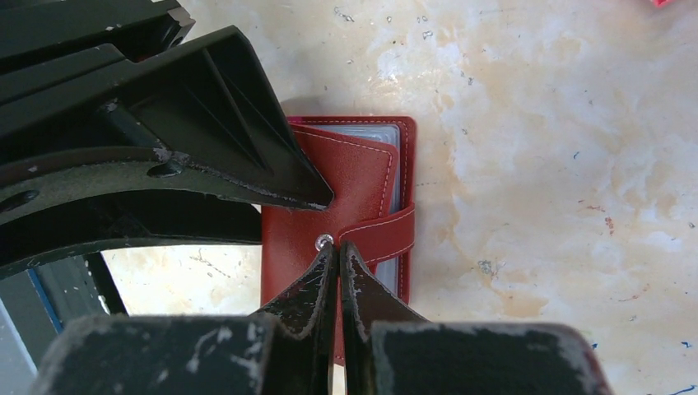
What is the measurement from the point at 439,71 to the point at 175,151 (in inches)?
4.59

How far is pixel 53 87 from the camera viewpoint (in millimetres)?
76

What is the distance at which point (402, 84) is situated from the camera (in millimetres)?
168

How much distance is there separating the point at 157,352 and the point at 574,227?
0.176 metres

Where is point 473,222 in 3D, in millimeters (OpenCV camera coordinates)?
(61, 11, 174)

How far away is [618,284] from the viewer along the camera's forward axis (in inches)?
6.34

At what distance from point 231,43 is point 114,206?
7.6 cm

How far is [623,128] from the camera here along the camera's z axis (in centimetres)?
14.5

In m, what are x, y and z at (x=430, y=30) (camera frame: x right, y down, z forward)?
(0.036, -0.076, 0.158)

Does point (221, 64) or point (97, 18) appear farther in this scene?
point (221, 64)

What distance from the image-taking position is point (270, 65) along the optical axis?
18.5 cm

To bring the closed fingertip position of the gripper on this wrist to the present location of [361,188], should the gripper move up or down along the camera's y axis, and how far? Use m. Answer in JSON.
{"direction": "up", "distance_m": 0.026}

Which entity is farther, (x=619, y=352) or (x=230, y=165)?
(x=619, y=352)

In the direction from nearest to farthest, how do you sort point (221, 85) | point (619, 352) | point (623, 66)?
1. point (221, 85)
2. point (623, 66)
3. point (619, 352)

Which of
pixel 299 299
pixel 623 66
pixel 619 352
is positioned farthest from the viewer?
pixel 619 352

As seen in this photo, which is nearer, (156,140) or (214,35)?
(156,140)

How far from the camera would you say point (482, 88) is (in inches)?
6.21

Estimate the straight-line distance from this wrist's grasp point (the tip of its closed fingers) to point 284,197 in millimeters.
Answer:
32

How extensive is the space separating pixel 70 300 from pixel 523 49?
0.363m

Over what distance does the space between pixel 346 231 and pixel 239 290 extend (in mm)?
122

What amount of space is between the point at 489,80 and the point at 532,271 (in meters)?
0.093

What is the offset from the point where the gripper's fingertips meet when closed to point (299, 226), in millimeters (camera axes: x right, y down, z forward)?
(-20, -8, 21)

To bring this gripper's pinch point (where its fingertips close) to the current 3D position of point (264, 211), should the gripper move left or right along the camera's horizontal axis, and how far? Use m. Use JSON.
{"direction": "left", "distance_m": 0.038}

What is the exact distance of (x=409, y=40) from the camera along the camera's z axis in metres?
0.162

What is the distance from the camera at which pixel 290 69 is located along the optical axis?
18.3cm

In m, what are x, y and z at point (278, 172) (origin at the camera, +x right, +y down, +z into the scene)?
(-0.028, -0.011, 0.140)

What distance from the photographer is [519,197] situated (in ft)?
0.540
